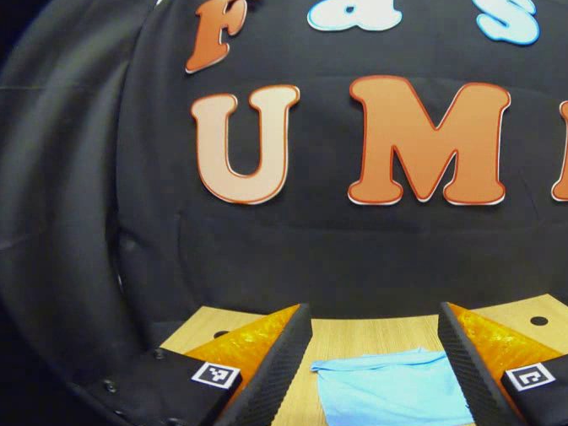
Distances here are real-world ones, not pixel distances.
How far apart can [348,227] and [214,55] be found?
682 millimetres

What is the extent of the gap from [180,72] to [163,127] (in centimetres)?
20.5

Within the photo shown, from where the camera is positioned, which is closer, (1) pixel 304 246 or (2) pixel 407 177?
(2) pixel 407 177

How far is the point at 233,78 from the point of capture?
65.2 centimetres

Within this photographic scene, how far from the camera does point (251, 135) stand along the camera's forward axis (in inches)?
26.05

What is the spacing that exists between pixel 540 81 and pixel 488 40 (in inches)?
7.53

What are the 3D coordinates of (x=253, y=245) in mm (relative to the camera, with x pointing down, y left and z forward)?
(96, 84, 719)

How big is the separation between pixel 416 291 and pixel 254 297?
1.490 feet

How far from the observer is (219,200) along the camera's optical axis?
732mm

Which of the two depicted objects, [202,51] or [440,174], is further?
[202,51]

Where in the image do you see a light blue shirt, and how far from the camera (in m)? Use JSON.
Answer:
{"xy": [394, 393], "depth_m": 0.377}

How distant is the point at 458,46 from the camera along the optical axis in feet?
1.413

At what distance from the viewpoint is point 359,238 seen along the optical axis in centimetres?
61.4

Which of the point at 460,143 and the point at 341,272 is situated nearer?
the point at 460,143

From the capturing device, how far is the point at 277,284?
0.725m

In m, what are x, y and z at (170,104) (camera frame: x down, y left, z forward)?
(-0.367, 0.397, 0.757)

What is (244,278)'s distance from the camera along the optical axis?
2.486ft

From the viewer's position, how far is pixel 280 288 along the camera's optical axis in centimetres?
72.5
